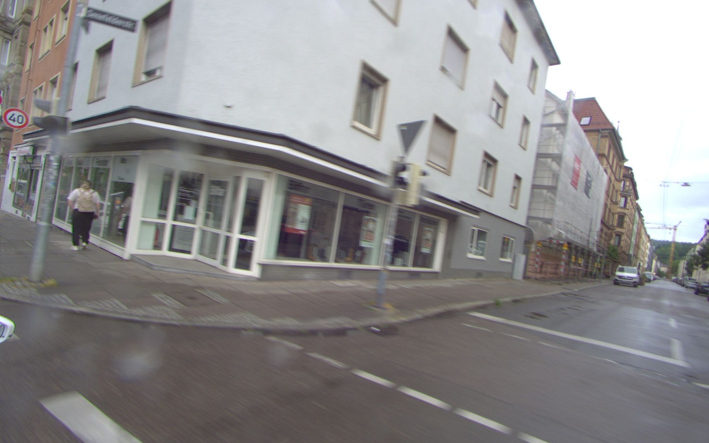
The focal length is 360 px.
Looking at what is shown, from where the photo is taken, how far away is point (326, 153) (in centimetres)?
761

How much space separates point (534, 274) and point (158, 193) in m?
23.1

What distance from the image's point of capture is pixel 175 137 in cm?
720

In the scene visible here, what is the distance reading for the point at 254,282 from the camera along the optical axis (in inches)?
303

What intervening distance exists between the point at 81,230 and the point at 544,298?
15.6m

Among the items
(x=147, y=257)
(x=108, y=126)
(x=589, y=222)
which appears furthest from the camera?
(x=589, y=222)

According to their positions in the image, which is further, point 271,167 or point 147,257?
point 147,257

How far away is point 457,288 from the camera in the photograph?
40.7ft

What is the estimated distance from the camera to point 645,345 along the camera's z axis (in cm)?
773

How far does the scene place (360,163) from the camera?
998cm

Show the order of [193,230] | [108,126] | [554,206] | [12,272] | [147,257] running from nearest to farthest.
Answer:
1. [12,272]
2. [108,126]
3. [147,257]
4. [193,230]
5. [554,206]

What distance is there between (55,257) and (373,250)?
25.2ft

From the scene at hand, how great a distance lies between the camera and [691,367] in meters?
6.44

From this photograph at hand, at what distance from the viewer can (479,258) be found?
55.5ft

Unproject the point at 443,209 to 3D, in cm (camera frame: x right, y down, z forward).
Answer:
(324, -77, 1349)

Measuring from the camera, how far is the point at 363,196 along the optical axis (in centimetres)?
1008

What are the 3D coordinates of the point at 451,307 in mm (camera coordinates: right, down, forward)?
(2284, 1759, 8755)

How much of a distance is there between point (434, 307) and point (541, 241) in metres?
19.9

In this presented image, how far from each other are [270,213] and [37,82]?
62.9 feet

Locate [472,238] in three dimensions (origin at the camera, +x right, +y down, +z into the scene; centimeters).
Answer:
(578, 33, 1808)

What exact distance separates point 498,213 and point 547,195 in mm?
7279

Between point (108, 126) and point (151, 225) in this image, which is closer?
point (108, 126)

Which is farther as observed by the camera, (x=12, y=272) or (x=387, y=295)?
(x=387, y=295)
